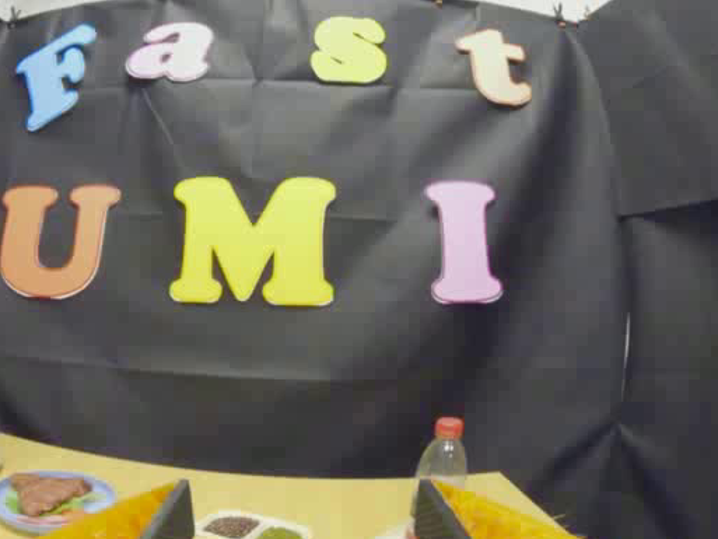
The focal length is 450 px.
- Checking: how far is the spot at (603, 20) from my camera right now in millimetres? Leave out the unit.
= 924
- distance from camera to the red-capped bottle seen at (442, 461) in millimetres? Leave out the unit.
= 461
- How far does the red-capped bottle seen at (442, 461) sit from the spot at (553, 410) in millimetres? Leave out the unit.
= 603
- Tell me the distance from the viewpoint to the spot at (121, 352). (Unit: millimetres) Leave out the unit.
= 851
- Assess if the spot at (553, 410) is at a larger distance from the camera than the spot at (266, 528). True or false?
= True
